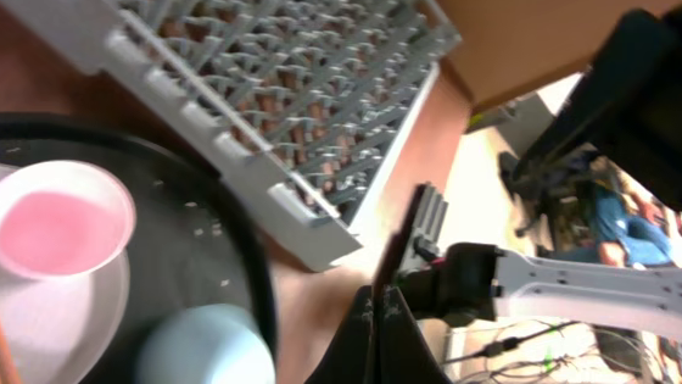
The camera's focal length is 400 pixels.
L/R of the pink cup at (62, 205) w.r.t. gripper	left
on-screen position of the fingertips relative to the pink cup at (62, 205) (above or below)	below
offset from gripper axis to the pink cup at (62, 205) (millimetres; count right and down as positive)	(-236, 82)
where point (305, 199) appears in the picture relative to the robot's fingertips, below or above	above
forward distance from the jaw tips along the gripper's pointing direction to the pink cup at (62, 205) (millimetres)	176
